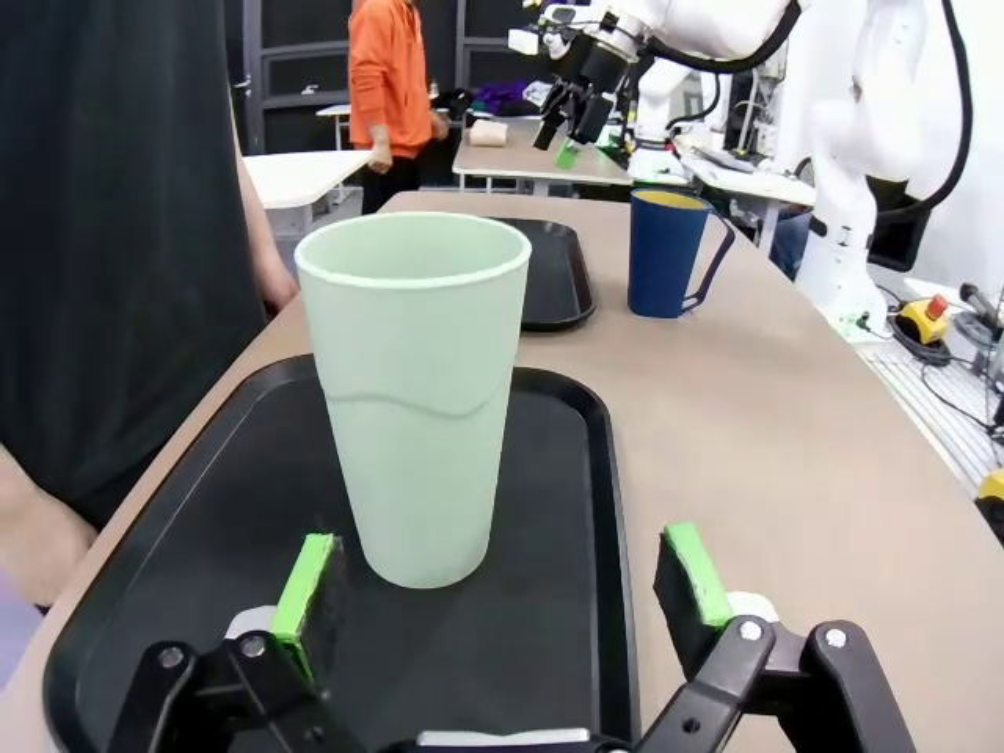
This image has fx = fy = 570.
Compute the depth of the mug located at (675, 251) in camera coordinates.
About 50.7 centimeters
Edge to edge, how wide is the tumbler located at (414, 392)?
About 7.2 centimeters
